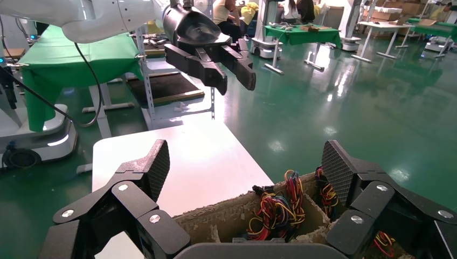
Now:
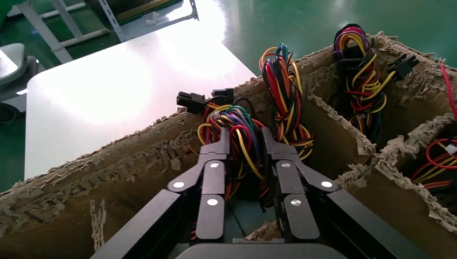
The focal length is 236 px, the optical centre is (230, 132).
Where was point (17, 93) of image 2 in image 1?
[48, 144]
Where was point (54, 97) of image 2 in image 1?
[114, 160]
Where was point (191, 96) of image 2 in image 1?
[258, 187]
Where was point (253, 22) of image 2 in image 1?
[254, 120]
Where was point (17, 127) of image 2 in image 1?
[32, 173]
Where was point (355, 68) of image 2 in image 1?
[323, 185]
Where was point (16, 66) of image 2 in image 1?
[58, 124]
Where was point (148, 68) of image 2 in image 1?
[185, 150]
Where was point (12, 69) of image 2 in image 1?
[52, 125]
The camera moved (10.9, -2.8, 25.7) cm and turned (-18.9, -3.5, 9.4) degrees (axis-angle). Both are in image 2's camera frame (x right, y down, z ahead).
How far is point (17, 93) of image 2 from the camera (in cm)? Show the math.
Match in image 1: (48, 144)
Lens distortion: small
Without the rotation = (48, 144) rotated by (18.9, 3.5, -9.4) degrees = (65, 94)
Shift in x = 65 − 17 = 48 px
Pixels from centre = 65 − 230 = -165 px
Depth = (focal length × move right − pixels from centre × move ahead) ÷ shift = (236 × 10.9 − (-165) × 25.7) ÷ 48 = (2572.4 − (-4240.5)) ÷ 48 = 6812.9 ÷ 48 = 141.9 cm
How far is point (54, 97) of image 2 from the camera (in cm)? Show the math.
Match in image 1: (114, 160)
Lens distortion: small
Without the rotation = (114, 160) rotated by (18.9, 3.5, -9.4) degrees = (131, 99)
Shift in x = 131 − 54 = 77 px
Pixels from centre = 131 − 230 = -99 px
Depth = (focal length × move right − pixels from centre × move ahead) ÷ shift = (236 × 10.9 − (-99) × 25.7) ÷ 77 = (2572.4 − (-2544.3)) ÷ 77 = 5116.7 ÷ 77 = 66.5 cm
